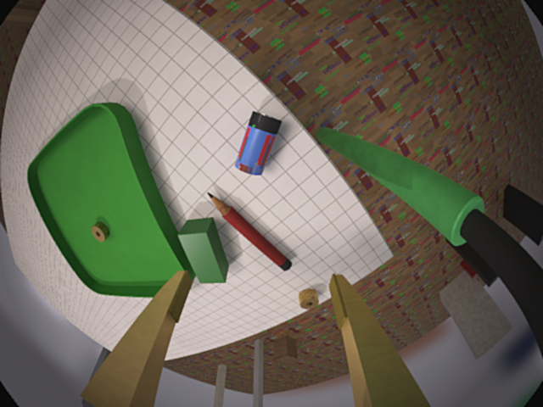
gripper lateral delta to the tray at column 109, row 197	19.2 cm to the left
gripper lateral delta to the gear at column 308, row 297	5.9 cm to the right
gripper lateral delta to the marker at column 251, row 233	1.2 cm to the left
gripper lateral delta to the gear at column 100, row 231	22.1 cm to the left
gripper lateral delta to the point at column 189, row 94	6.6 cm to the left
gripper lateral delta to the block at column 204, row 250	5.9 cm to the left
